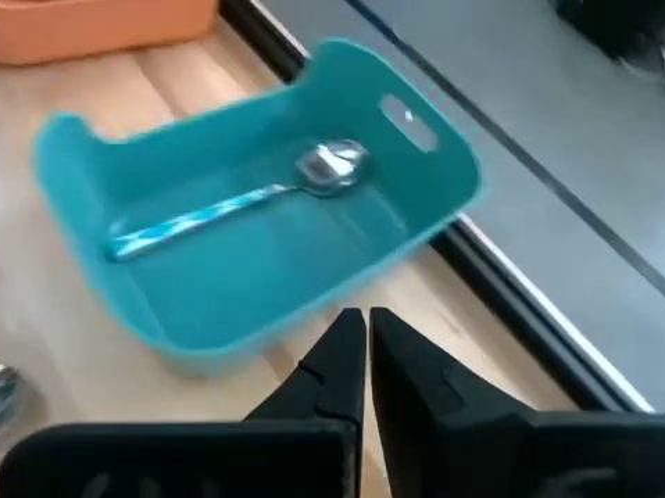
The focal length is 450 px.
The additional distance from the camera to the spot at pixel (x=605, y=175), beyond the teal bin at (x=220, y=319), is 1.536 metres.
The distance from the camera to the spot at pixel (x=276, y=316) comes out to 0.261 metres.
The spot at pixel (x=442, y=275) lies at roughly 0.304 metres from the camera.
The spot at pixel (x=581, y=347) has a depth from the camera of 0.277 metres.
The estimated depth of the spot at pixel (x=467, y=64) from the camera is 2.001 metres.
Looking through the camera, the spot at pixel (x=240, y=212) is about 0.293 metres away.
